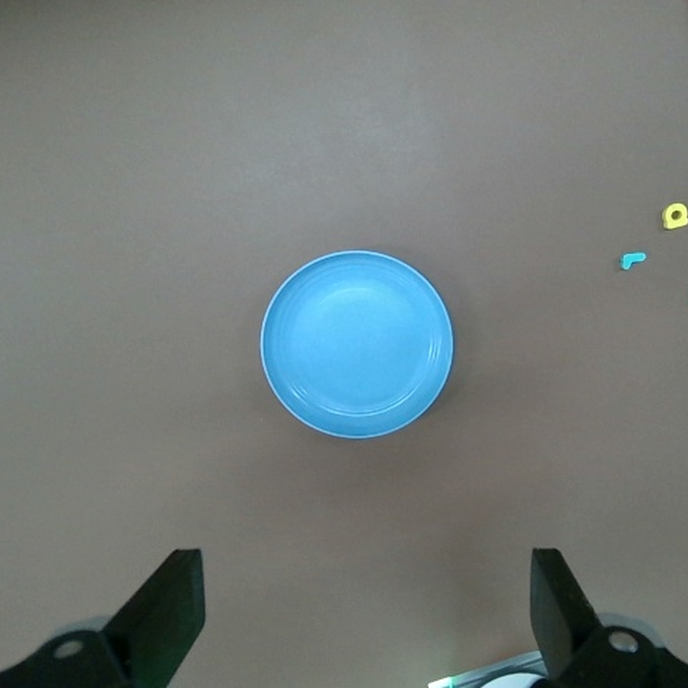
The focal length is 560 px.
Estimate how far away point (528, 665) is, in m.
0.693
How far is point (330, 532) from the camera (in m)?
0.640
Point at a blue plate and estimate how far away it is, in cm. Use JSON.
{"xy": [359, 344], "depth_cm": 59.1}
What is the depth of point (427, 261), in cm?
58.5
